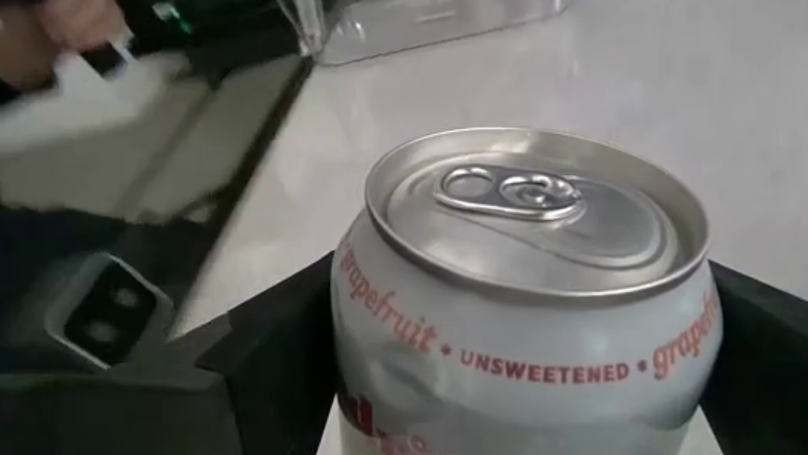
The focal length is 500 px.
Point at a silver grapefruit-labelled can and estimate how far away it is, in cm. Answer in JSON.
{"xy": [529, 320], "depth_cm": 6.7}
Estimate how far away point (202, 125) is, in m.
0.445
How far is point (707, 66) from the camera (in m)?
0.327
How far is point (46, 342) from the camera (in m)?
0.208
